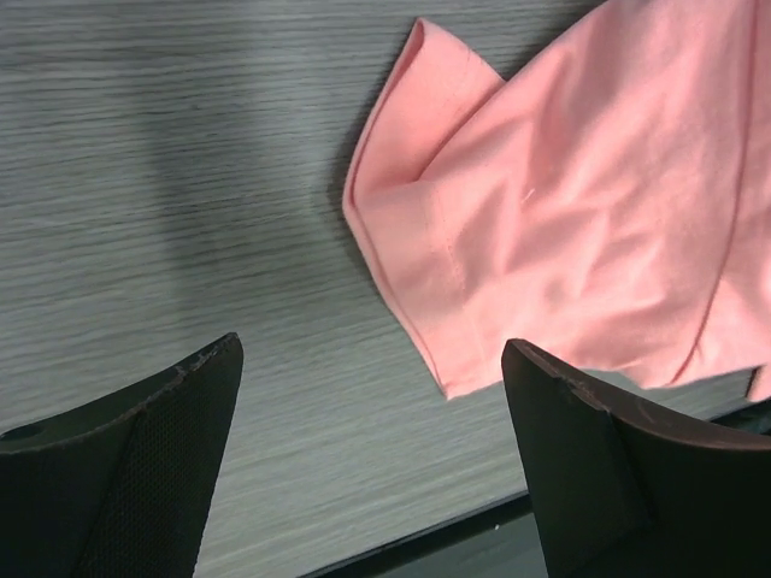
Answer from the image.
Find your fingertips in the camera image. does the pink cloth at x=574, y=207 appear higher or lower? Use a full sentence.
The pink cloth at x=574, y=207 is higher in the camera image.
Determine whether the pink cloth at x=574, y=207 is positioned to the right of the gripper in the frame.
Yes
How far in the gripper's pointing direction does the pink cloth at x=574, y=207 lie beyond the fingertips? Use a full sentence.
Along where the gripper points, the separation between its tips and the pink cloth at x=574, y=207 is 5.9 cm.
